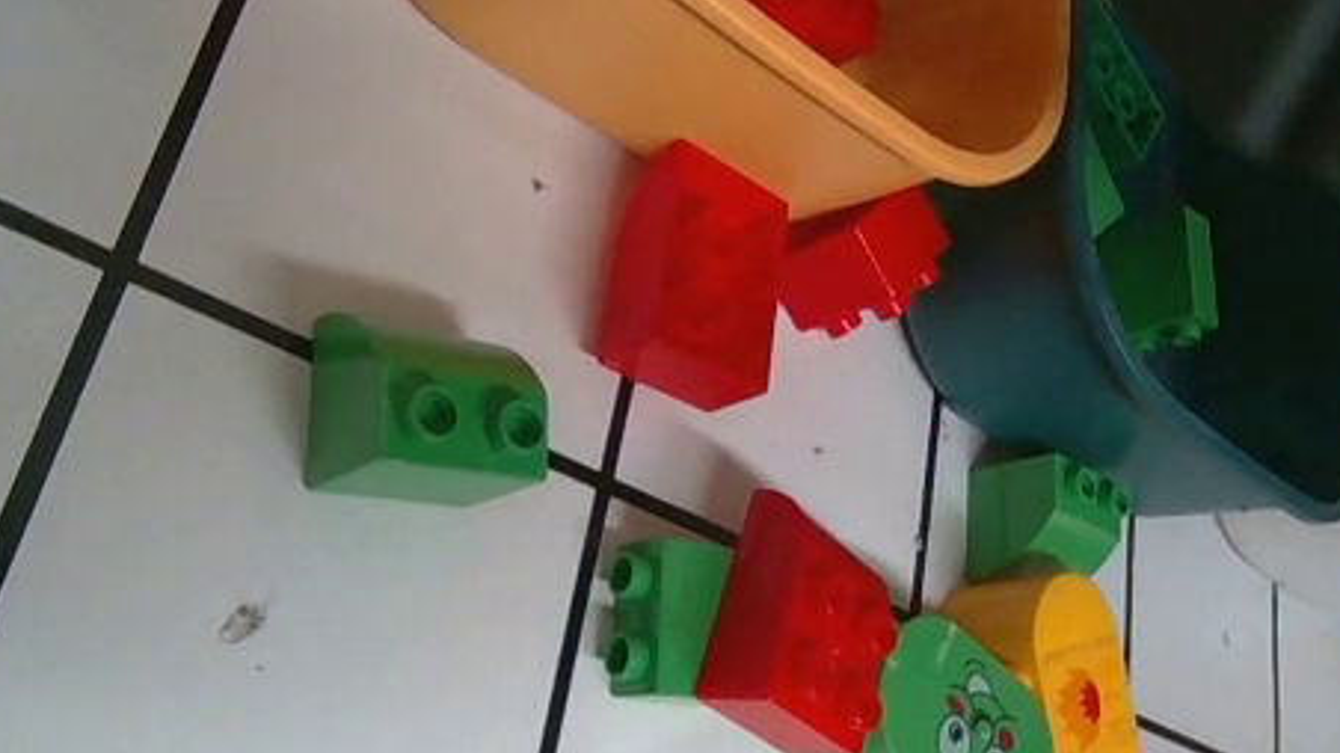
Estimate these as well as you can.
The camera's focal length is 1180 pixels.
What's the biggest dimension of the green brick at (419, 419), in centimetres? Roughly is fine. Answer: 4 centimetres
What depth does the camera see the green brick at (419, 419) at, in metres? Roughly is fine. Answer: 0.19 metres
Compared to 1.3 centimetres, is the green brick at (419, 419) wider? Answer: yes
